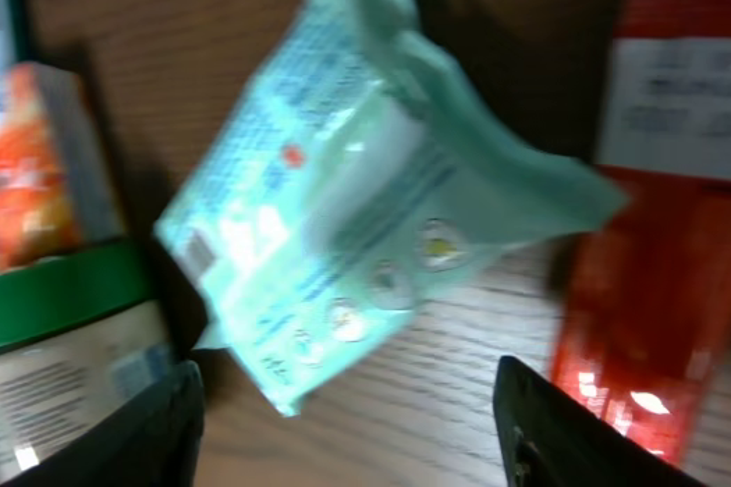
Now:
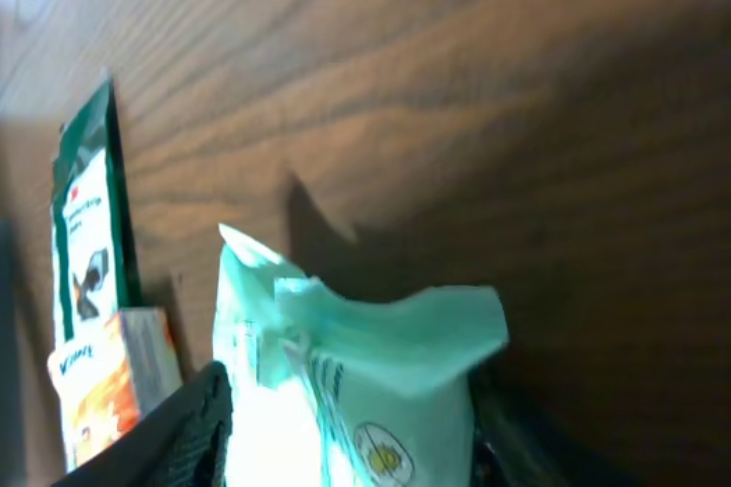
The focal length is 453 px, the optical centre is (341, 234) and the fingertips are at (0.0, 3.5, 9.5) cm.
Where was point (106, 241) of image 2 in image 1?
out of view
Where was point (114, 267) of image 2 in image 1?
[3, 21]
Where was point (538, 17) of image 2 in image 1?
out of view
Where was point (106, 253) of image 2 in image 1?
out of view
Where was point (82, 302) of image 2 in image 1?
out of view
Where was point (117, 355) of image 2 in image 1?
[31, 110]
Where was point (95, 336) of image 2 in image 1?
out of view
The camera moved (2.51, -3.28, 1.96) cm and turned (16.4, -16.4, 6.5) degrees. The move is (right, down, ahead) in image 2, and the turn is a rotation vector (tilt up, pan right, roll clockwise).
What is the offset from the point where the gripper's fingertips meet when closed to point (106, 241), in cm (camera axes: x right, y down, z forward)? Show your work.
Same point in image 1: out of view, so can't triangulate
Estimated depth ~ 23.2 cm
Right of the camera = (x - centre x) * depth / focal length = (106 - 341) * 23.2 / 453 = -12.0 cm
Down from the camera = (y - centre y) * depth / focal length = (241 - 234) * 23.2 / 453 = 0.4 cm
From the fingertips = (right, down, depth) - fingertips = (-12.0, 0.4, 23.2) - (0.0, 3.5, 9.5) = (-12.0, -3.1, 13.7) cm
If I closed now, would that point be between the fingertips? no
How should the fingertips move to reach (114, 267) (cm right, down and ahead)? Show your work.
Same point in image 1: (3, 21)
Lens distortion: small
Without the rotation = (3, 21) rotated by (-16.4, 16.4, -6.5) degrees = (178, 207)
Parallax in x = 178 - 114 = 64 px
Pixels from centre = 178 - 341 = -163 px
Depth = (focal length * move right - pixels from centre * move ahead) / parallax = (453 * 2.51 - (-163) * 1.96) / 64 = (1137.03 - (-319.48)) / 64 = 1456.51 / 64 = 22.8 cm
Right of the camera = (x - centre x) * depth / focal length = (114 - 341) * 22.8 / 453 = -11.4 cm
Down from the camera = (y - centre y) * depth / focal length = (267 - 234) * 22.8 / 453 = 1.7 cm
From the fingertips = (right, down, depth) - fingertips = (-11.4, 1.7, 22.8) - (0.0, 3.5, 9.5) = (-11.4, -1.8, 13.3) cm
If I closed now, would that point be between the fingertips? no
